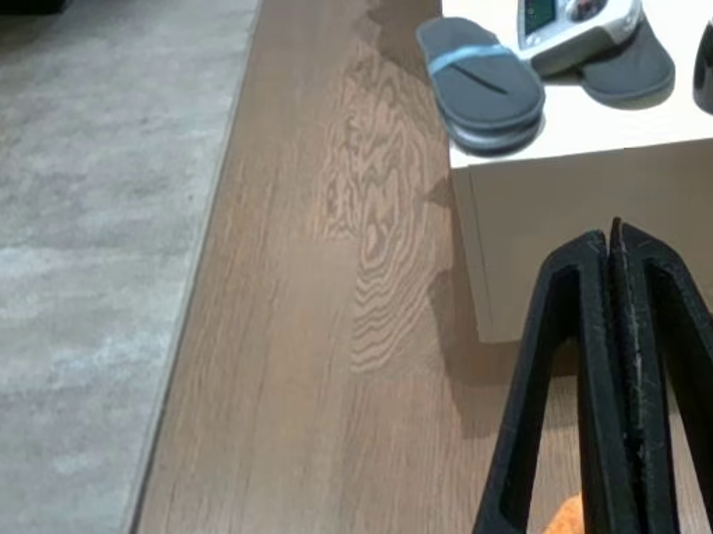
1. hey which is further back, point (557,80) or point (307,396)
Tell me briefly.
From the camera's viewpoint, the farther of point (557,80) and point (307,396) is point (307,396).
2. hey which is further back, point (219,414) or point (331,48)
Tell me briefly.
From the camera's viewpoint, the farther of point (219,414) and point (331,48) is point (331,48).
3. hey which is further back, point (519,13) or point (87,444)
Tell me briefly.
From the camera's viewpoint, the farther of point (519,13) and point (87,444) is point (87,444).
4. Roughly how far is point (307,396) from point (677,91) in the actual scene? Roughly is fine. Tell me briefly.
The estimated distance from point (677,91) to point (307,396) is 2 feet.
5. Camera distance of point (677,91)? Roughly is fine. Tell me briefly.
The estimated depth of point (677,91) from the camera is 3 feet.
